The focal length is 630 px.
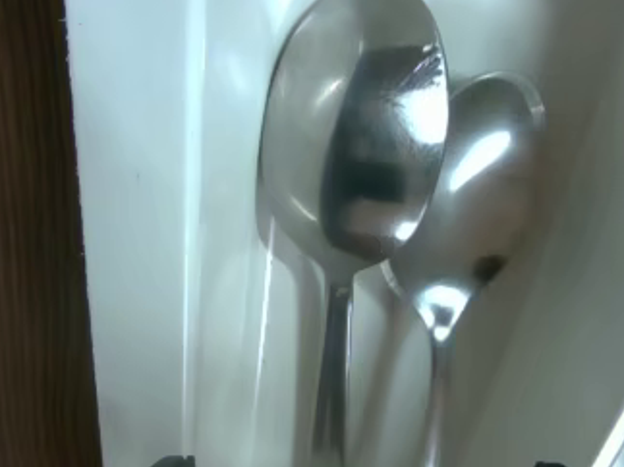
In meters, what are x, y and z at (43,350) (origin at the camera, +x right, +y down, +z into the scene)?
(-0.084, 0.037, 0.201)

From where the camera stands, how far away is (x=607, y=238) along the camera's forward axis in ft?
0.459

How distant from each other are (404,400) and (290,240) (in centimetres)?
6.8

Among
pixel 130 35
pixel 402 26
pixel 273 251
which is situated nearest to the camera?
pixel 130 35

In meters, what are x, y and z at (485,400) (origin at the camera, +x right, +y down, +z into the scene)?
(0.054, 0.052, 0.189)

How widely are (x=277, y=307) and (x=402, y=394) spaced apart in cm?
5.1

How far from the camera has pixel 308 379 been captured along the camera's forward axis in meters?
0.202

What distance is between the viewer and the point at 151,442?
15.1 cm

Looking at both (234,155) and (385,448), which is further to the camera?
(385,448)

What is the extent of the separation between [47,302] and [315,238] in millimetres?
87

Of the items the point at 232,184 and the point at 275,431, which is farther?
the point at 275,431

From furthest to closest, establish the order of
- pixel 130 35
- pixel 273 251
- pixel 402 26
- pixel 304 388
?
pixel 304 388 > pixel 273 251 > pixel 402 26 > pixel 130 35

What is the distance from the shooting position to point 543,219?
15.9cm

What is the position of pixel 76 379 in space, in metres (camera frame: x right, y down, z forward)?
(-0.076, 0.047, 0.206)

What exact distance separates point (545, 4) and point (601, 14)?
0.013 metres

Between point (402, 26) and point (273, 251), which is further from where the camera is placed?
point (273, 251)

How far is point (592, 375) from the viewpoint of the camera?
0.145m

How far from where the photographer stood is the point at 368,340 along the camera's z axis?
0.623ft

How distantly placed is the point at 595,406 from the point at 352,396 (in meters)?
0.081

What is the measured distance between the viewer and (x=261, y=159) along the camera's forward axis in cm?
15.6

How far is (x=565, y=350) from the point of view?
155mm

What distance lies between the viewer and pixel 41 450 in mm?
225

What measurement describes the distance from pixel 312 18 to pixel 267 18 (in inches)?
0.39
